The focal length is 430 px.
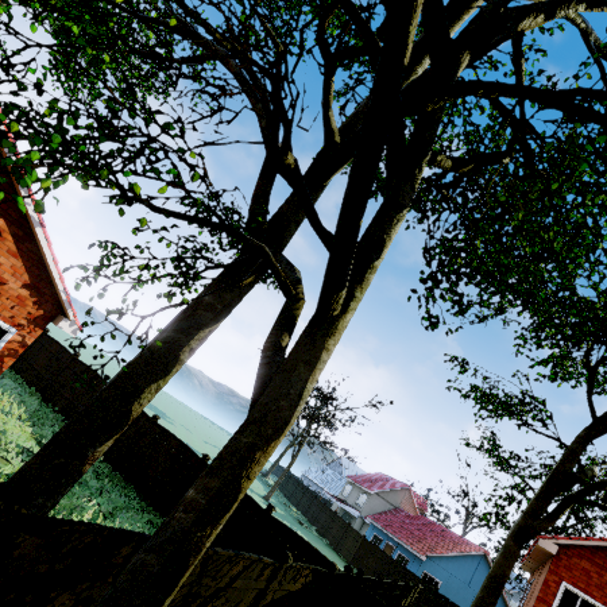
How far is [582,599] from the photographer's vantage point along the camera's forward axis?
43.6 ft

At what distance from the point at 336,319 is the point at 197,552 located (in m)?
2.30

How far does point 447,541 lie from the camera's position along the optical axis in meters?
36.0

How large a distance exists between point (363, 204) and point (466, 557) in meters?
39.9

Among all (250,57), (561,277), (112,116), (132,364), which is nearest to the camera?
(250,57)

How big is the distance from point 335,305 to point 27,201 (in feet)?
31.8

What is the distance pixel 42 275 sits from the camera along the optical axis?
38.8ft

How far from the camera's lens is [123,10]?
13781mm

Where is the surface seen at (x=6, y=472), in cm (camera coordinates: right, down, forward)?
(-719, 418, 1100)

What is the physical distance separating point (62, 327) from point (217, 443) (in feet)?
197

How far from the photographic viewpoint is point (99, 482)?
14513mm

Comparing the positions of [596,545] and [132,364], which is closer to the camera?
[132,364]

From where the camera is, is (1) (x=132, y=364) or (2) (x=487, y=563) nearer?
(1) (x=132, y=364)

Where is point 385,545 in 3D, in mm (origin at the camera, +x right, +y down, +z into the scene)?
(7735, 22515, 38284)

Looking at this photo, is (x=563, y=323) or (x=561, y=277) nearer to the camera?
(x=561, y=277)

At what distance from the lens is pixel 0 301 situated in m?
11.3

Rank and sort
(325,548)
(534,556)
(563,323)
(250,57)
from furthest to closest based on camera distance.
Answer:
(325,548)
(534,556)
(563,323)
(250,57)

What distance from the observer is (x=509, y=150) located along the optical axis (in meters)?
5.87

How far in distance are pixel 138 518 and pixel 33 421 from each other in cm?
597

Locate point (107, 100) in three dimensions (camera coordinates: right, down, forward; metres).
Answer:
(-1.90, -1.98, 4.56)

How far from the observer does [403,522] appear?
4106 centimetres

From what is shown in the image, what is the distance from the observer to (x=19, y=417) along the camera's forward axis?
51.4 feet

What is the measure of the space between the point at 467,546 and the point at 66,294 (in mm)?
37107
